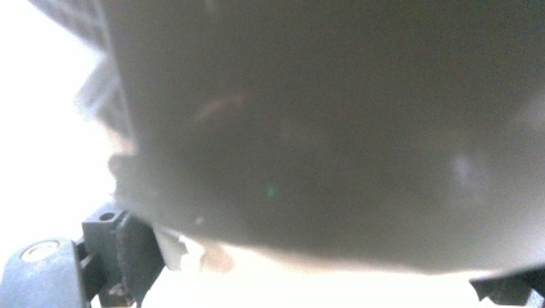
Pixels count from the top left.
the spot at <109, 250> distance from lens	6.6 cm.
distance from camera to the spot at <107, 243>	6.6 cm.
depth at the spot at <120, 259>	6.7 cm.
the spot at <107, 243> to the spot at <120, 259> dist	0.5 cm.
